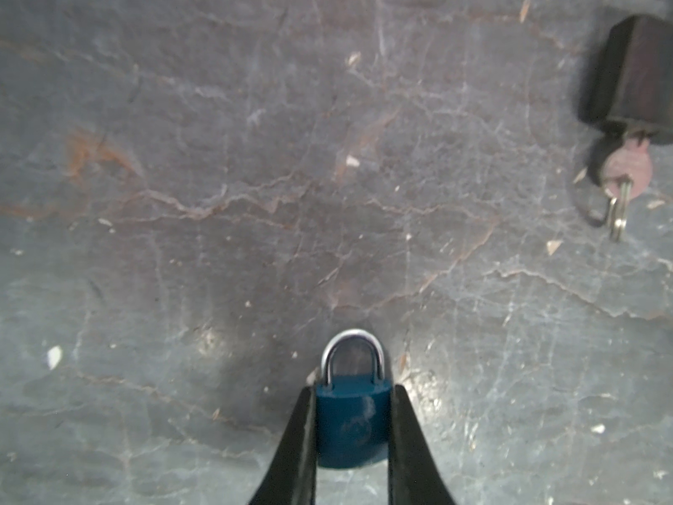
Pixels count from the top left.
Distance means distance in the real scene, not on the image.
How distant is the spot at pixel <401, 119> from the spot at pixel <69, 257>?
Around 10.8 cm.
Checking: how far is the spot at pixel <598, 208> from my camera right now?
Around 9.7 cm.
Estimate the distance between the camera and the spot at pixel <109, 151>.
Around 8.3 cm.
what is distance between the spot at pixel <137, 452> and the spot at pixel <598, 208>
Around 17.7 cm.
